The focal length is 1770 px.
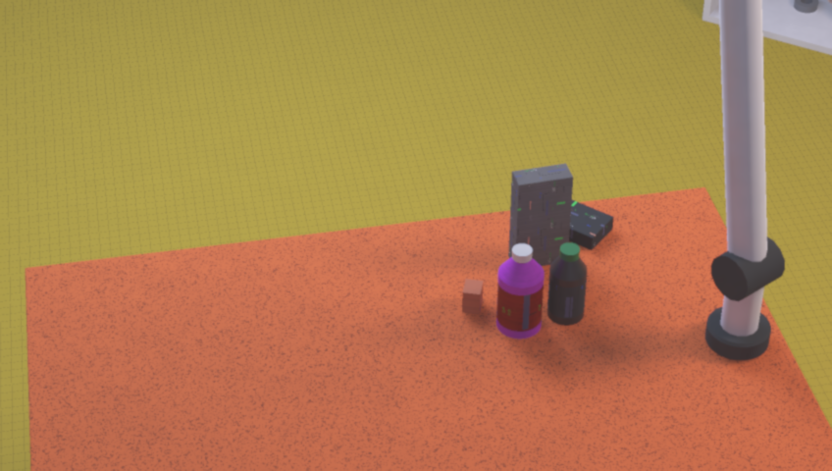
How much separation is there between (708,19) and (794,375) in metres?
2.13

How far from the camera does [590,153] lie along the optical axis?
13.701 ft

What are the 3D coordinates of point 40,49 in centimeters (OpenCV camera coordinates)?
(-96.0, -47.6, 452.7)

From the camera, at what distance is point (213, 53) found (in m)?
4.51

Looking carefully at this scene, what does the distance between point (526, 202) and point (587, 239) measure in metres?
0.17

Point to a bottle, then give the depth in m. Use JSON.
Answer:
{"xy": [520, 294], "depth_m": 2.656}

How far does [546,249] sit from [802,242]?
1.27 m

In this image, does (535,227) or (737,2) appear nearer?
(737,2)

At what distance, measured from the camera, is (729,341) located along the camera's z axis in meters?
2.65

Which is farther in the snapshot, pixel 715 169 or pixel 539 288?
pixel 715 169

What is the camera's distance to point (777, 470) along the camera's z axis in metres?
2.50

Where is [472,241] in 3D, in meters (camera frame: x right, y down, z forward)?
(0.092, 0.010, 2.896)

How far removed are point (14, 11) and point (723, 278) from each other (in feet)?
8.67

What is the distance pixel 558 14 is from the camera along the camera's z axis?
4.66 m

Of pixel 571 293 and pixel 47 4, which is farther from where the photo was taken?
pixel 47 4

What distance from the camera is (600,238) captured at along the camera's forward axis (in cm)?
289.2

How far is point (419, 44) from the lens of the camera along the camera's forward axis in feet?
14.91

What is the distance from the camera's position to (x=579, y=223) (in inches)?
113.75
